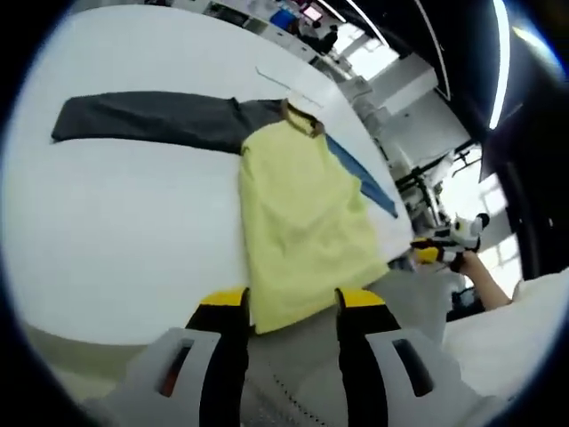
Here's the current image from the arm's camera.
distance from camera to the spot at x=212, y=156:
23.8 centimetres.
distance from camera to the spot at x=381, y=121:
327.3 centimetres.
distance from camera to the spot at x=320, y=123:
47.3 centimetres.
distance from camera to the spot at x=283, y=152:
32.9 centimetres.
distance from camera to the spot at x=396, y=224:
62.0 centimetres.
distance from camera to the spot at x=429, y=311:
22.8 centimetres.
